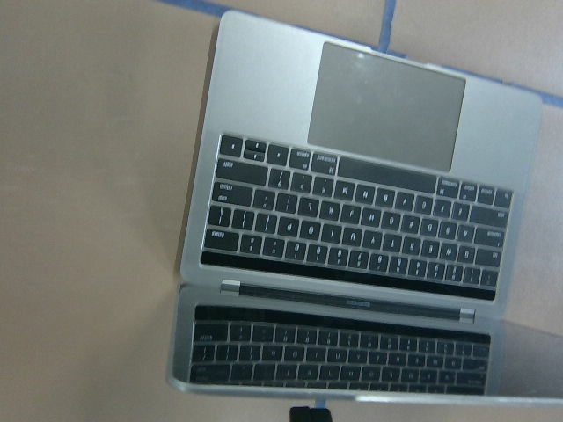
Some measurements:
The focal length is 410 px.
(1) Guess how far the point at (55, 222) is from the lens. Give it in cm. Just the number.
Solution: 30.8
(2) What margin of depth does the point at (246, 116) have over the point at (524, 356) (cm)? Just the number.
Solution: 8.2
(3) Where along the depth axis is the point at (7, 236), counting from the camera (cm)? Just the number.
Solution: 30.1
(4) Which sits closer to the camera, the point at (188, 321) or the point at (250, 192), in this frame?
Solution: point at (188, 321)
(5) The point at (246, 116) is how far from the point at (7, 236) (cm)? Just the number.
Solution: 20.0
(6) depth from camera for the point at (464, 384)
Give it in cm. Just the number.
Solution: 17.6
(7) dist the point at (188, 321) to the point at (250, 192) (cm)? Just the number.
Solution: 13.1
